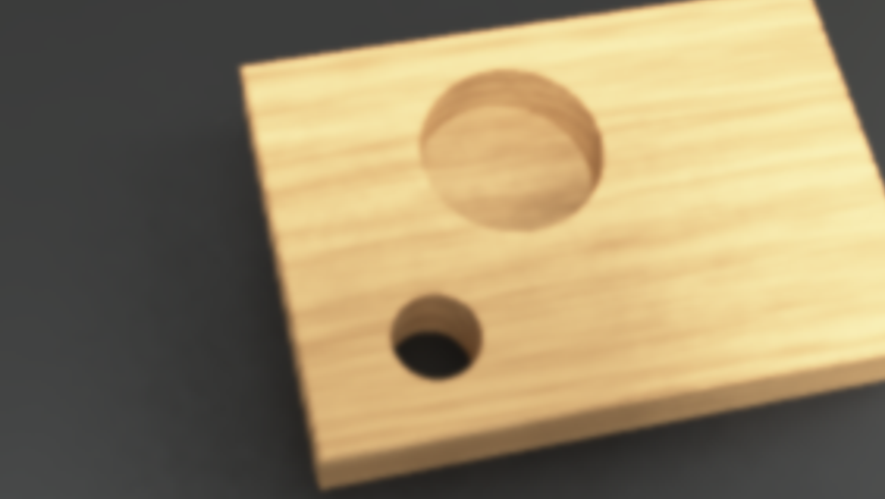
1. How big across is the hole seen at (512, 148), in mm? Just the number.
24
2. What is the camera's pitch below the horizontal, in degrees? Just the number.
64
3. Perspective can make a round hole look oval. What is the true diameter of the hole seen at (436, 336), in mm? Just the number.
11
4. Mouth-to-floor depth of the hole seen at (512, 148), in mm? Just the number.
9
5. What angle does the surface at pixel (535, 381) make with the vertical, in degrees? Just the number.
90
